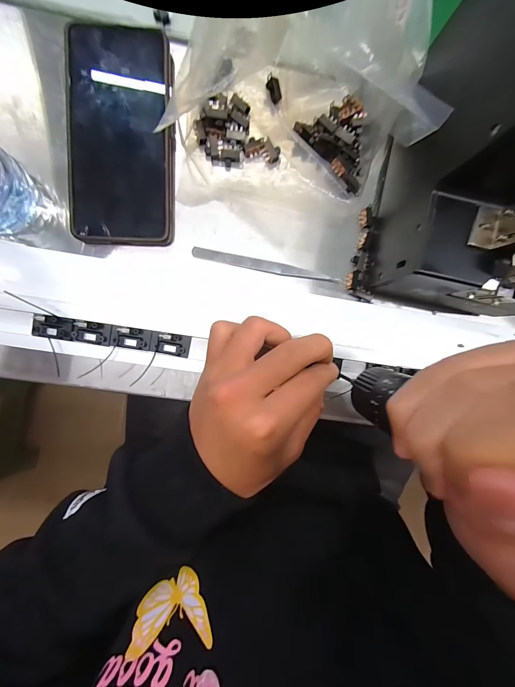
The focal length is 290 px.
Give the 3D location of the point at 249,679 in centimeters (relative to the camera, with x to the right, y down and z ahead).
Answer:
(-0.5, 20.0, 17.1)

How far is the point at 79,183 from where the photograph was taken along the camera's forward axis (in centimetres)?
22.7

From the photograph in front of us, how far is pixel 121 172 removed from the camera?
230 mm

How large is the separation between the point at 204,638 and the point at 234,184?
0.322 m

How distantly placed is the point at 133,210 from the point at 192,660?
0.299 meters

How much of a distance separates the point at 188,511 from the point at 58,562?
0.312 ft

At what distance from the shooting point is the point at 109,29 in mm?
225

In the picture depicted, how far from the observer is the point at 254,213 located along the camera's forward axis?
0.251 m

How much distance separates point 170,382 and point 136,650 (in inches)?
6.50

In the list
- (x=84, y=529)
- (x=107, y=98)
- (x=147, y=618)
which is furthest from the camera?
(x=107, y=98)

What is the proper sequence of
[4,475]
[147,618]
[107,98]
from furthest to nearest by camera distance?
[4,475]
[107,98]
[147,618]

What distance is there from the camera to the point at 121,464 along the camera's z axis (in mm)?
196

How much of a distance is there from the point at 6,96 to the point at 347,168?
0.444 metres

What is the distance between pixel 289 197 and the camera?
250mm

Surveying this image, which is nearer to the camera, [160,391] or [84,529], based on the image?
[84,529]

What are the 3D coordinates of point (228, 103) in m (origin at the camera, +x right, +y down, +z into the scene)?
(-0.025, -0.200, 0.239)

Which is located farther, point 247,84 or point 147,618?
point 247,84

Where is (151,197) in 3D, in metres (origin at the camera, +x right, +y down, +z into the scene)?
(-0.086, -0.118, 0.231)

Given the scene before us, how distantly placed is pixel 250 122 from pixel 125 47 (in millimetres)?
110

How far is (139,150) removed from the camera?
0.231 meters

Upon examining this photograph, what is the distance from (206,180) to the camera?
0.247m

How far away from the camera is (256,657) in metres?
0.182

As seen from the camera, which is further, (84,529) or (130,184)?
(130,184)
